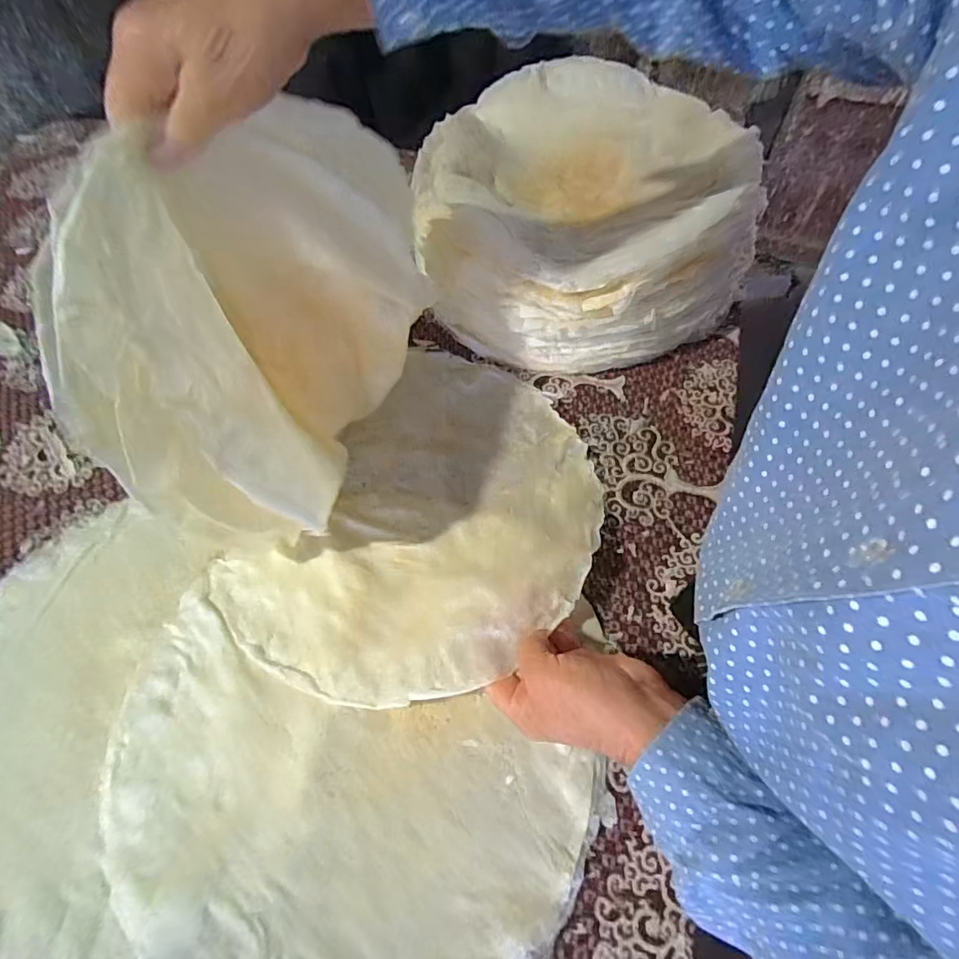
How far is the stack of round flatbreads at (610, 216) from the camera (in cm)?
54.3
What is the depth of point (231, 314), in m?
0.289
